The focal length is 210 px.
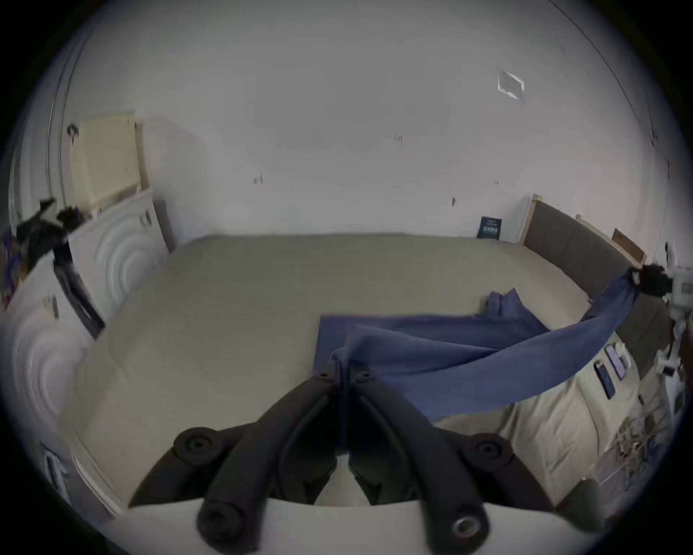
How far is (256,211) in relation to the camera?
2.998ft

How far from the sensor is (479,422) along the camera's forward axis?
0.256 metres

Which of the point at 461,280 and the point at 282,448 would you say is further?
the point at 461,280

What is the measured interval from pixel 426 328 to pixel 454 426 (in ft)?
0.787

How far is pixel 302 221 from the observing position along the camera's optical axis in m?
0.959

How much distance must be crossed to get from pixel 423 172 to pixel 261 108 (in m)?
0.805

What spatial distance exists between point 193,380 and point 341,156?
37.11 inches

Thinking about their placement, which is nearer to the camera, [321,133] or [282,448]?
[282,448]

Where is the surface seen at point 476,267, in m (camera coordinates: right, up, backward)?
(0.519, 0.044, -0.717)

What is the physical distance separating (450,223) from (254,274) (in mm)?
982

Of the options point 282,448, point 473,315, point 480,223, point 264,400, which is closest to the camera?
point 282,448

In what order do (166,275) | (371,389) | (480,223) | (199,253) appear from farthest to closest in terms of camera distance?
(480,223), (199,253), (166,275), (371,389)

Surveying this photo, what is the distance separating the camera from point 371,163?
2.706ft

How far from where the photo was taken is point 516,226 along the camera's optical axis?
1.004 meters

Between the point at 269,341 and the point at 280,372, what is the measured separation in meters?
0.085

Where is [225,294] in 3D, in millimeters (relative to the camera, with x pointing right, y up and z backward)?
(-361, -48, -536)

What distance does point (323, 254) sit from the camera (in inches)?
29.51

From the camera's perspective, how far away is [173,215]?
86.9 centimetres

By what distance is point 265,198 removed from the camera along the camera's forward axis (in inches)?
34.74

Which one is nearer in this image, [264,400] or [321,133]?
[264,400]

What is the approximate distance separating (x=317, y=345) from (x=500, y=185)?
1.234 m

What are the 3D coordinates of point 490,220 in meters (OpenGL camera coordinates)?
(0.847, 0.339, -0.991)

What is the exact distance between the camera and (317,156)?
798 millimetres
